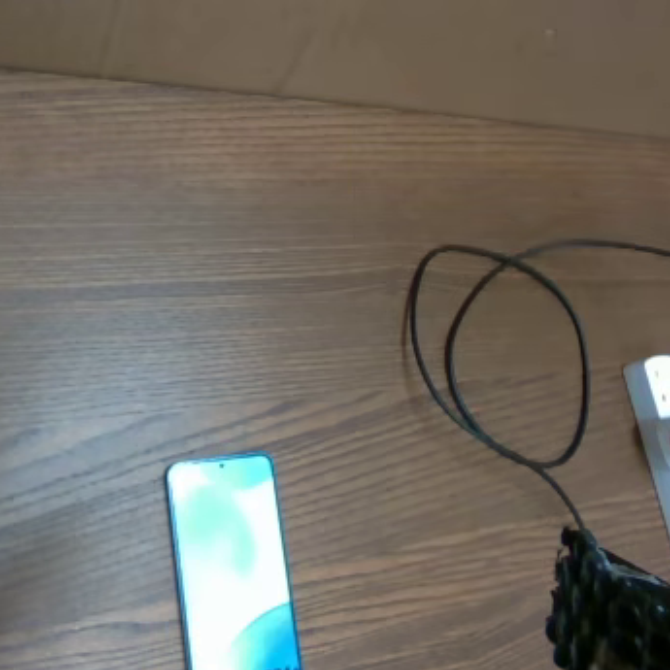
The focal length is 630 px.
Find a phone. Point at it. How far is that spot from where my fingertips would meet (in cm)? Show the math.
Where the fingertips would meet: at (257, 574), depth ≈ 9.5 cm
Phone: at (243, 649), depth ≈ 40.7 cm
Forward = object depth − fingertip depth = 40.7 − 9.5 = 31.2 cm
Right of the fingertips ≈ -1.2 cm
Down from the fingertips ≈ 16.0 cm
Total distance = √(forward² + right² + down²) = √(31.2² + (-1.2)² + 16.0²) = 35.1 cm
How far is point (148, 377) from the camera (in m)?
0.434
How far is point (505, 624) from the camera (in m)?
0.496
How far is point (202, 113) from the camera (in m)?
0.501
